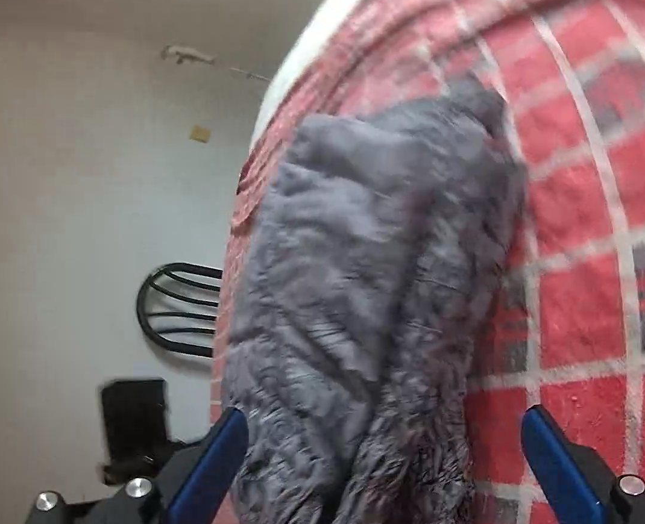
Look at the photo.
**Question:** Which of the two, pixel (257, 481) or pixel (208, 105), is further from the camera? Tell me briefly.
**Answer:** pixel (208, 105)

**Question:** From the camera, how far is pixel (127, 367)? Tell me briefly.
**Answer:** It's about 47.4 inches away.

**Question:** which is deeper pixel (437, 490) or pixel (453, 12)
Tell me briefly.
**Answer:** Farther: pixel (453, 12)

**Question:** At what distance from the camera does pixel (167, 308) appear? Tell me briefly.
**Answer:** The depth is 52.7 inches.

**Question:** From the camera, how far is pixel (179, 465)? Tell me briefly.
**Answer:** Around 3.2 inches.

